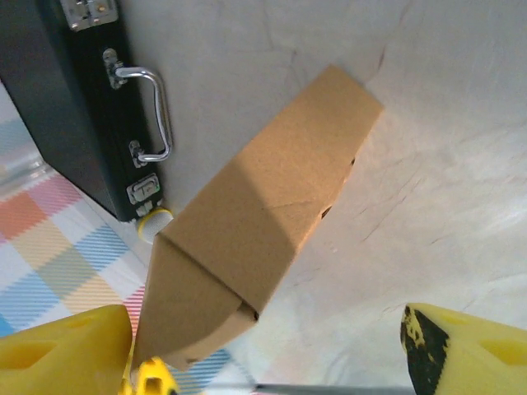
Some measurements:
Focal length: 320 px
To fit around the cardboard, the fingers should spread 0.040 m.
